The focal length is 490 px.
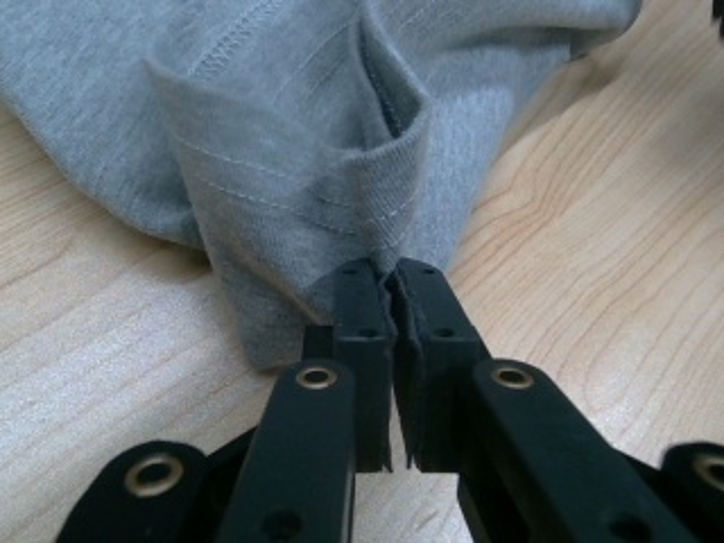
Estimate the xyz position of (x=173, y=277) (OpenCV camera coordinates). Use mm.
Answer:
(-52, 2, 132)

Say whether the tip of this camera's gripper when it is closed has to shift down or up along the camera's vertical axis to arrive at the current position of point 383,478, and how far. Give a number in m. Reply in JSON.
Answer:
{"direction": "down", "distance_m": 0.043}

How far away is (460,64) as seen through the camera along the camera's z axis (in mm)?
151

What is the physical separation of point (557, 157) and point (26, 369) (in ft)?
0.61

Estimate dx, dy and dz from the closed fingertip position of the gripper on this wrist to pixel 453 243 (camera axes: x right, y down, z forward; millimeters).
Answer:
(22, -15, 24)

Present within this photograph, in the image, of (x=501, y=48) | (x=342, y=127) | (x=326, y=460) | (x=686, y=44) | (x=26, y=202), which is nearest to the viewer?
(x=326, y=460)

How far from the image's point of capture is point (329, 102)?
0.11 metres

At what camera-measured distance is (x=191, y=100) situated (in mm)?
83

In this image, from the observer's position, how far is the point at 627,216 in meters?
0.18

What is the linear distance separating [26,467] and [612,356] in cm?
15.9

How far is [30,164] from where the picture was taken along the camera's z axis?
137 millimetres

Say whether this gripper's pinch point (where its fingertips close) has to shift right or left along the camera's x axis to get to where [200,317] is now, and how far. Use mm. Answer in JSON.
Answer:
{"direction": "left", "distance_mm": 46}

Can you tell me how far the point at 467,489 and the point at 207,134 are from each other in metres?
0.07

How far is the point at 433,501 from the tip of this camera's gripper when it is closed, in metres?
0.05

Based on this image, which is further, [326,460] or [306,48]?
[306,48]

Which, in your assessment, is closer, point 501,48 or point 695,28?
point 501,48

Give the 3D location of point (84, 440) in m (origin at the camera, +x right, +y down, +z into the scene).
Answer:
(-0.064, 0.039, 0.109)

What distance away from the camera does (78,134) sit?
0.388 ft

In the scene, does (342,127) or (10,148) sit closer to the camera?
(342,127)

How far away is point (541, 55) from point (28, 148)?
0.18 meters

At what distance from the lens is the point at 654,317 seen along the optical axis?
16.5 cm

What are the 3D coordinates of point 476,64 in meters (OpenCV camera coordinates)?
(0.036, -0.066, 0.158)

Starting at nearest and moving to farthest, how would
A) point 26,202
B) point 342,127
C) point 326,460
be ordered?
point 326,460
point 342,127
point 26,202

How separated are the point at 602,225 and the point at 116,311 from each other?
0.529 ft

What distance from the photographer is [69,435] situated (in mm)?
109

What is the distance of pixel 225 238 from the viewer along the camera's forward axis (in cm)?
9.5

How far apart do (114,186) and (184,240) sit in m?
0.02
